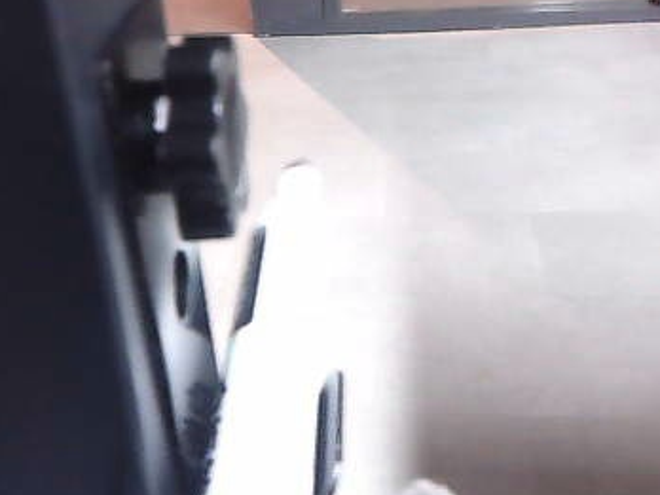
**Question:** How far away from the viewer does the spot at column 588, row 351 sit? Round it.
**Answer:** Around 1.4 m

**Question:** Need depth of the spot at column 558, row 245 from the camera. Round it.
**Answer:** Around 1.7 m

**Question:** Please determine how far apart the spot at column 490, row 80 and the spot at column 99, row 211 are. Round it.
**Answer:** Around 2.4 m

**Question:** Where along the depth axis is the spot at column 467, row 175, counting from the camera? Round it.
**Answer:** Around 1.9 m

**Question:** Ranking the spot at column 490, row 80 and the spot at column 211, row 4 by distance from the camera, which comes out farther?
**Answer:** The spot at column 211, row 4

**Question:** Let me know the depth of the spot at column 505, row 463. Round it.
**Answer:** Around 1.3 m

